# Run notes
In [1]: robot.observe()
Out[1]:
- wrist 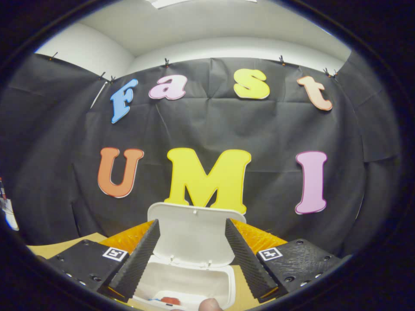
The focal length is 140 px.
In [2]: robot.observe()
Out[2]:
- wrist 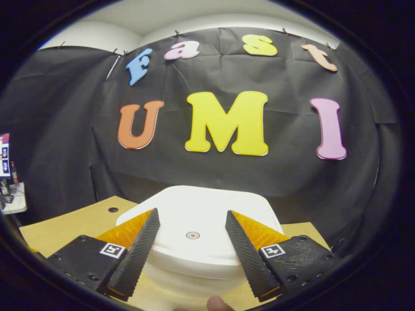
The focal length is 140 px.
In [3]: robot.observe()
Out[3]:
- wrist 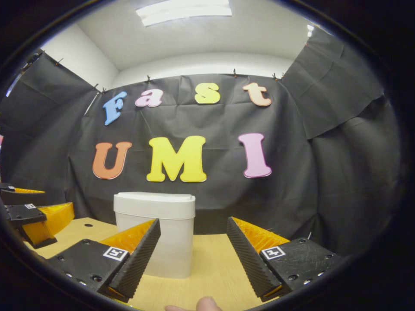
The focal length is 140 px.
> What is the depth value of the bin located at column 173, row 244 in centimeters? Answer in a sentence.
The camera is separated from the bin located at column 173, row 244 by 24.0 cm.
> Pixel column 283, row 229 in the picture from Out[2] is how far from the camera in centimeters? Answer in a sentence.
Relative to the camera, pixel column 283, row 229 in the picture from Out[2] sits at a depth of 46.3 cm.
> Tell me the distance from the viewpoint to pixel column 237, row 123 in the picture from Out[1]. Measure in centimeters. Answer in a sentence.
The photo places pixel column 237, row 123 in the picture from Out[1] at a depth of 58.2 cm.
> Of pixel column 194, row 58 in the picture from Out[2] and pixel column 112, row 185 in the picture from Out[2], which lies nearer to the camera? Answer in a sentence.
Of pixel column 194, row 58 in the picture from Out[2] and pixel column 112, row 185 in the picture from Out[2], the one in front from the camera's view is pixel column 194, row 58 in the picture from Out[2].
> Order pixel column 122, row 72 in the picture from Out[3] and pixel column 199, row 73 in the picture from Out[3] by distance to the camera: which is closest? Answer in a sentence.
Pixel column 122, row 72 in the picture from Out[3] and pixel column 199, row 73 in the picture from Out[3] differ in depth, and the closer of them is pixel column 199, row 73 in the picture from Out[3].
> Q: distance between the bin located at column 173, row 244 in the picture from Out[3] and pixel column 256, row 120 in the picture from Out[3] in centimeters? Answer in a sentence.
In the real scene, the bin located at column 173, row 244 in the picture from Out[3] and pixel column 256, row 120 in the picture from Out[3] are separated by 85.8 cm, point to point.
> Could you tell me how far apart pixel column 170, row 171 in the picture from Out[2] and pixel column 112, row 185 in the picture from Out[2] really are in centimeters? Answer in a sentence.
A straight line from pixel column 170, row 171 in the picture from Out[2] to pixel column 112, row 185 in the picture from Out[2] would be 47.6 cm long.
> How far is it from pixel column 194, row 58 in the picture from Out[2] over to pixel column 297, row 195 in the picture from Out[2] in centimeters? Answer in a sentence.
Going straight from pixel column 194, row 58 in the picture from Out[2] to pixel column 297, row 195 in the picture from Out[2] covers 90.9 cm.
